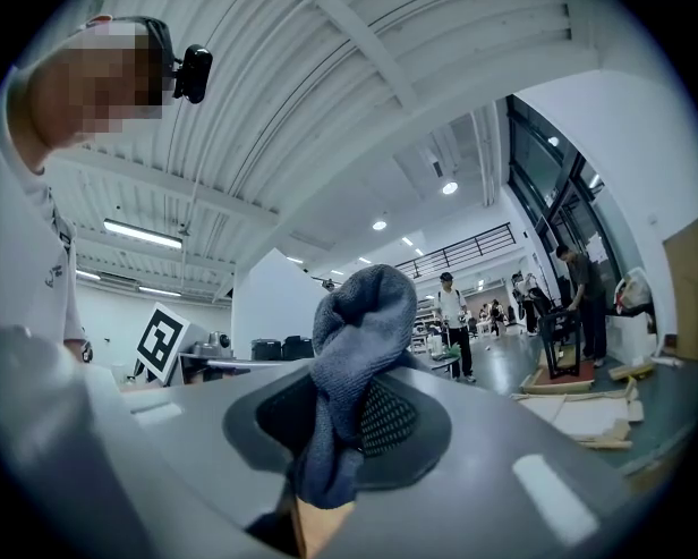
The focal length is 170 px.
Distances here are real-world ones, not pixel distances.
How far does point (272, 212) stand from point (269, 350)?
2610mm

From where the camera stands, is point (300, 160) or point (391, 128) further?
point (300, 160)

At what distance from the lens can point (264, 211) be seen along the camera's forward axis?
1.997 meters

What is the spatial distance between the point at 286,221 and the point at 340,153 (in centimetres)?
103.3

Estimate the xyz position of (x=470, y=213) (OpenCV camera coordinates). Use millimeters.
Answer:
(4805, -2549, 5653)

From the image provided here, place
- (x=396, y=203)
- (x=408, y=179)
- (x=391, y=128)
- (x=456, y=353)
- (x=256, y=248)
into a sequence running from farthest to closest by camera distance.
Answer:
(x=396, y=203)
(x=408, y=179)
(x=256, y=248)
(x=456, y=353)
(x=391, y=128)

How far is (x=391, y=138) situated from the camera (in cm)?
111.6

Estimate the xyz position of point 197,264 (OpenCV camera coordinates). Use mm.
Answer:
(-3008, -274, 2713)

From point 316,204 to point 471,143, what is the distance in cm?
513.9

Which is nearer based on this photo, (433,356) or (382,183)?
(433,356)

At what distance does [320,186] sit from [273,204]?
79.1 cm

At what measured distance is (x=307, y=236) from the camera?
7.815 meters

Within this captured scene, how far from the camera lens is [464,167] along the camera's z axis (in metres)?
4.281

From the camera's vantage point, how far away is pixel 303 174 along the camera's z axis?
160.2 cm

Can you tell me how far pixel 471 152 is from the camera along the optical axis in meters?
3.704

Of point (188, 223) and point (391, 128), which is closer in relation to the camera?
point (391, 128)

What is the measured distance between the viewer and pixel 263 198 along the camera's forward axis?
1.839m

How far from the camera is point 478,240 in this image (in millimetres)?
5365

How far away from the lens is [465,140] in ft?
11.012

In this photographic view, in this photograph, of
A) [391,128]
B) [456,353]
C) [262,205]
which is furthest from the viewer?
[262,205]

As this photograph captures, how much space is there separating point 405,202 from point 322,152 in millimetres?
5589

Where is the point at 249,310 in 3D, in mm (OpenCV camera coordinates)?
(-2024, 638, 3174)

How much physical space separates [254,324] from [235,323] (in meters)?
0.432
